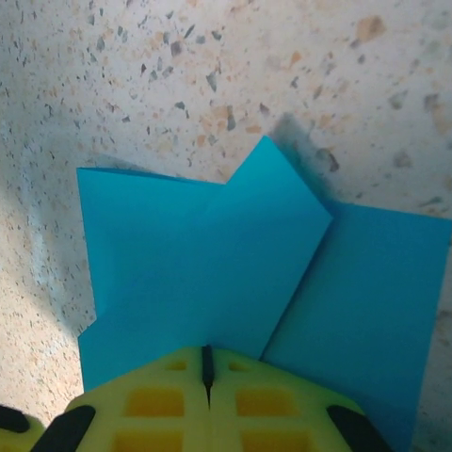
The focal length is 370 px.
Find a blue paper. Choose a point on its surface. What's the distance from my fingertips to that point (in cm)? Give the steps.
Where the fingertips would meet: pixel (211, 366), depth ≈ 9.3 cm
Blue paper: pixel (353, 333), depth ≈ 6.4 cm
Forward = object depth − fingertip depth = 6.4 − 9.3 = -2.9 cm
Right of the fingertips ≈ 2.5 cm
Down from the fingertips ≈ -1.6 cm
Distance = √(forward² + right² + down²) = √((-2.9)² + 2.5² + (-1.6)²) = 4.1 cm
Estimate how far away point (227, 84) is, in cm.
7.2
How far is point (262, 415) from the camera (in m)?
0.070
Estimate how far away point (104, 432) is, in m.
0.055
